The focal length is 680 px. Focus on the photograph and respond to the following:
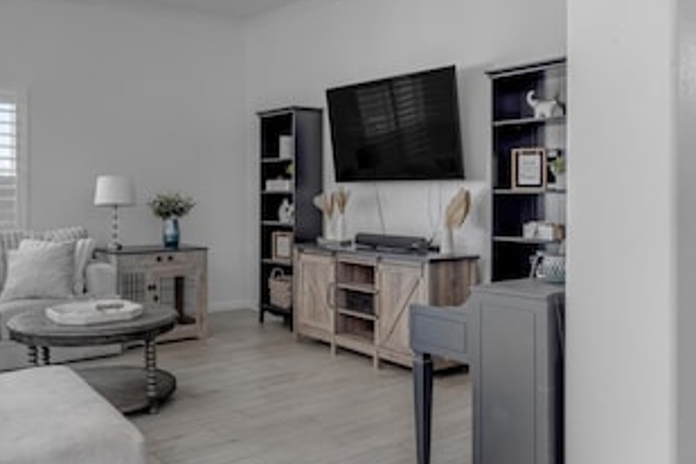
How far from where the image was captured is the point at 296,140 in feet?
20.0

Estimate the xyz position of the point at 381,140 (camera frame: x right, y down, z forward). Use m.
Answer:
(0.26, -0.74, 5.41)

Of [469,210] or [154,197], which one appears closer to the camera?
[469,210]

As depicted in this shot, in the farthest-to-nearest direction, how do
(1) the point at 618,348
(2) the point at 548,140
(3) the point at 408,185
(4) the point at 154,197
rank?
(4) the point at 154,197, (3) the point at 408,185, (2) the point at 548,140, (1) the point at 618,348

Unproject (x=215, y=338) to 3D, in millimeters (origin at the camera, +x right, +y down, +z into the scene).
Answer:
(-1129, 892, 5722)

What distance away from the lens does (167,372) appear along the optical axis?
448 centimetres

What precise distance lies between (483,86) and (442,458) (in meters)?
2.71

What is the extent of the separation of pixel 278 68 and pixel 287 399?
3.80 metres

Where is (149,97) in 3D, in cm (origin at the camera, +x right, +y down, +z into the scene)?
(-195, -132, 651)

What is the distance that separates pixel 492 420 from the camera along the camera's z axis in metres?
2.40

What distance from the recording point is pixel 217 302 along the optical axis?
7058 mm

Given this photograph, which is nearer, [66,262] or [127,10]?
[66,262]

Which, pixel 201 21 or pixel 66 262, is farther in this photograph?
pixel 201 21

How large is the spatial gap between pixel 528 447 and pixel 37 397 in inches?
69.4

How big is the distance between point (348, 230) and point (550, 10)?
8.31 feet

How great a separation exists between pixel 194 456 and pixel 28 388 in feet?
2.88

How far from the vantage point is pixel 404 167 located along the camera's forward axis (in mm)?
5257

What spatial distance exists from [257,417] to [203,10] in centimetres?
447

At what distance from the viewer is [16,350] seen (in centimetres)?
460

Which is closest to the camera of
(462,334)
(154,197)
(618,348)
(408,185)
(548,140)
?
(618,348)

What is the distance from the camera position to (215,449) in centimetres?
325

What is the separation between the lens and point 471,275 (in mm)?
4777

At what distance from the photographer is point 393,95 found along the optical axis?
5295 millimetres
